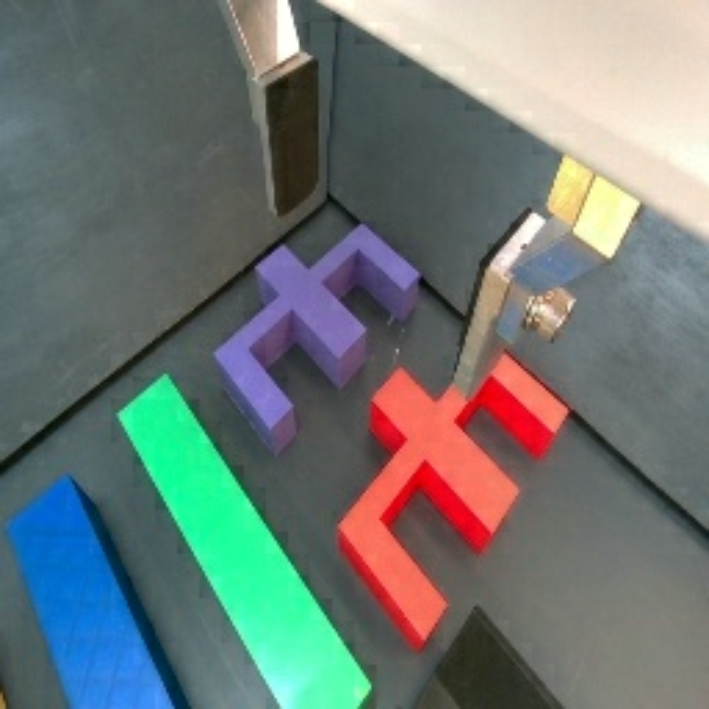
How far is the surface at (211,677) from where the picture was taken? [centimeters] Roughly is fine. 25
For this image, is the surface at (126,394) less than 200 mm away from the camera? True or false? false
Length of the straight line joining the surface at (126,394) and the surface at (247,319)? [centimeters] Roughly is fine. 10
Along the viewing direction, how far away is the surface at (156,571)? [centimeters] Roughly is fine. 27
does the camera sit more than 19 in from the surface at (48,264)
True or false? false
